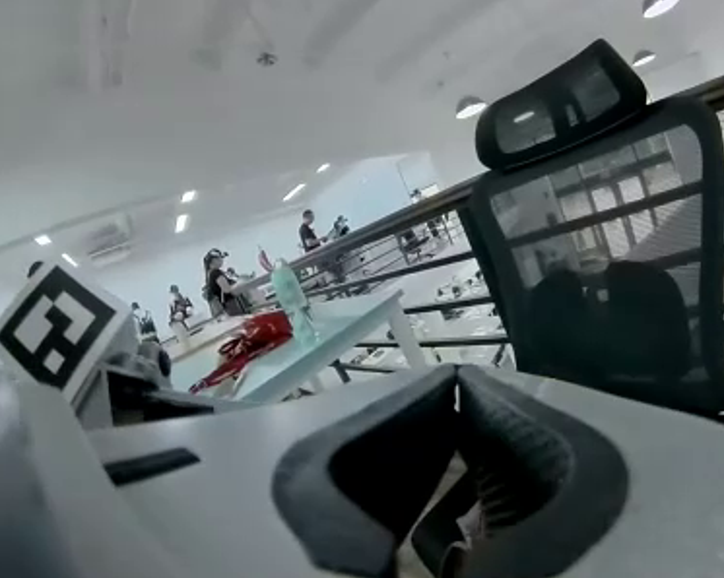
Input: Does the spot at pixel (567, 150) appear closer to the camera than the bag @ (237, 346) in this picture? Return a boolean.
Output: true
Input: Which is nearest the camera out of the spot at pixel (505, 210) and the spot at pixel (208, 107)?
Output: spot at pixel (505, 210)
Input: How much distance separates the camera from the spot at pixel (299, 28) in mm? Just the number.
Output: 2571
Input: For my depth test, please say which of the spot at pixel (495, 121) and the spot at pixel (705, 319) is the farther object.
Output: spot at pixel (495, 121)
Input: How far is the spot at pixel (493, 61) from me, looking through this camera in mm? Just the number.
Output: 3379
